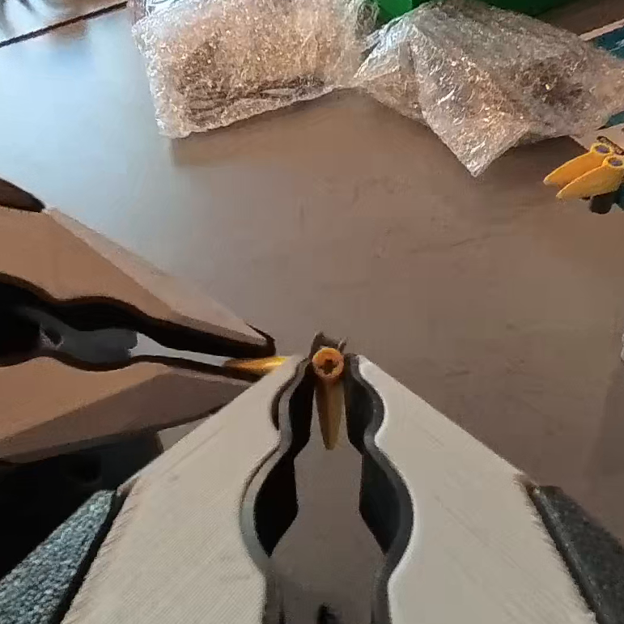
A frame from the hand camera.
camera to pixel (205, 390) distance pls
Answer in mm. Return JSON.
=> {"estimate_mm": 156}
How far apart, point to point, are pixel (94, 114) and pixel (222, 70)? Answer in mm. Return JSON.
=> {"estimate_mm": 101}
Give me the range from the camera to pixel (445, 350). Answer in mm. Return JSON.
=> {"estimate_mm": 300}
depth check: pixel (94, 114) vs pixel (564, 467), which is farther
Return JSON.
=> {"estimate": "pixel (94, 114)"}
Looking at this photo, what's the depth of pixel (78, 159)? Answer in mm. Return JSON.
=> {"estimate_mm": 461}
